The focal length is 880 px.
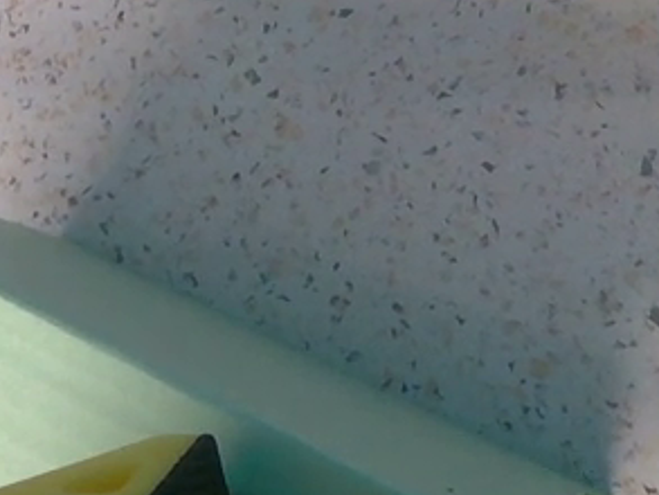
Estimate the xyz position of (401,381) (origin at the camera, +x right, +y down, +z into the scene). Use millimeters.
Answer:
(16, 29, 199)

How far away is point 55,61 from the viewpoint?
0.245 metres

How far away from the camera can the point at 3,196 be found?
0.248 m

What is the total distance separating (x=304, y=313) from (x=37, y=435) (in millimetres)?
99

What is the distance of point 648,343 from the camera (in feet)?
0.583

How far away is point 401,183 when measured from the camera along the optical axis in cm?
20.2

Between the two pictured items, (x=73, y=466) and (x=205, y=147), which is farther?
(x=205, y=147)

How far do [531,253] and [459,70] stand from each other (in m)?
0.045

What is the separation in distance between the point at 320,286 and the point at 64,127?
8.6cm

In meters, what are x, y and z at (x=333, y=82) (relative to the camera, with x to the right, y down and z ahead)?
(0.001, -0.040, 0.211)

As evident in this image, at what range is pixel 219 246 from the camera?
22.0cm

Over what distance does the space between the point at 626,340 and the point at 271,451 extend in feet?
0.338

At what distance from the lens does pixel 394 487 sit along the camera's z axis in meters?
0.096

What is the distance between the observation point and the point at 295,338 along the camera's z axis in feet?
0.688

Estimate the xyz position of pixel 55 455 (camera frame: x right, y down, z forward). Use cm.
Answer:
(-3.3, 2.5, 11.4)

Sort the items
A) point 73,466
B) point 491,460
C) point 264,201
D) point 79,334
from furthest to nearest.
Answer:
point 264,201 > point 491,460 > point 79,334 > point 73,466

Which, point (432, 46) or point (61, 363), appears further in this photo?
point (432, 46)

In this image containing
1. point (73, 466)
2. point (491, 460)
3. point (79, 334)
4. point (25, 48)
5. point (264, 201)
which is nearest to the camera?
point (73, 466)

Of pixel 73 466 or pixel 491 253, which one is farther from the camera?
pixel 491 253

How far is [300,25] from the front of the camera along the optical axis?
0.216 metres

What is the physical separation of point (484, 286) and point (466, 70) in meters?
0.049

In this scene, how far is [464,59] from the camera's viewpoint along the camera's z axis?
0.198 meters
